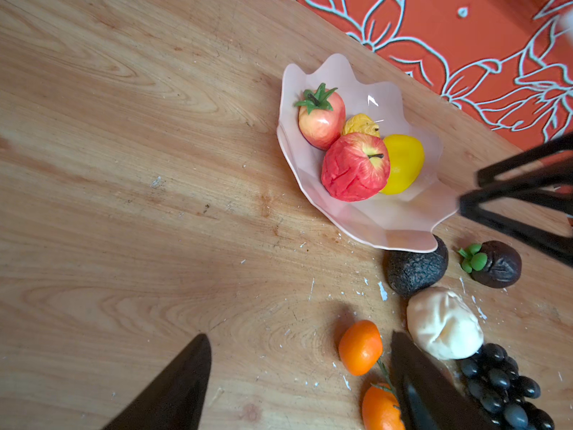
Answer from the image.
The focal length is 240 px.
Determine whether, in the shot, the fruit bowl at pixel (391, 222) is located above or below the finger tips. above
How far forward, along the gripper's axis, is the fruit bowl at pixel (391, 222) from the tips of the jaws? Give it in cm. 20
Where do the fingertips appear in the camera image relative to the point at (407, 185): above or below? below
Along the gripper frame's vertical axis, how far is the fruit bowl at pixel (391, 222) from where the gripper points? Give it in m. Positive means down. 0.06
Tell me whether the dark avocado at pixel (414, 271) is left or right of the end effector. right
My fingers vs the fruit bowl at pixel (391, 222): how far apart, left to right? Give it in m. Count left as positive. -0.11
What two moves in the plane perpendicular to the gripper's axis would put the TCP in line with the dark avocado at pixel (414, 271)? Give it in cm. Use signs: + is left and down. [-13, 9]
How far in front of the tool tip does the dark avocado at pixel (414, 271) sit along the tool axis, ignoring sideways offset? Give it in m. 0.14
